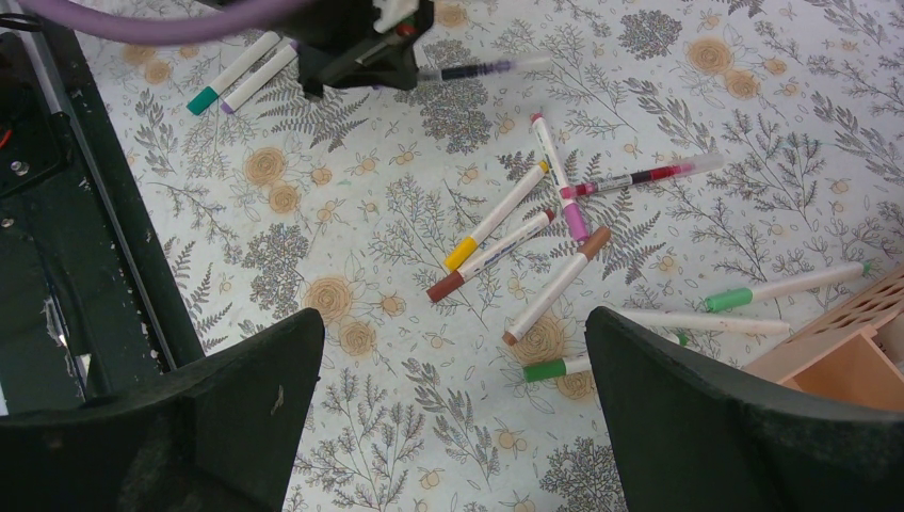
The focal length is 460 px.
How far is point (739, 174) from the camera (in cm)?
38.9
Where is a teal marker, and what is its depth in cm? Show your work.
Location: (736, 298)
Endpoints: (706, 305), (870, 266)
Span in pixels = √((870 - 706)² + (305 - 266)²) = 169 px
Actual span ≈ 13.2 cm
Depth = focal length × actual span / span in pixels = 460 × 13.2 / 169 = 35.9 cm
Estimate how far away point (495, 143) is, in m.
0.416
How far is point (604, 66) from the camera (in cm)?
43.3
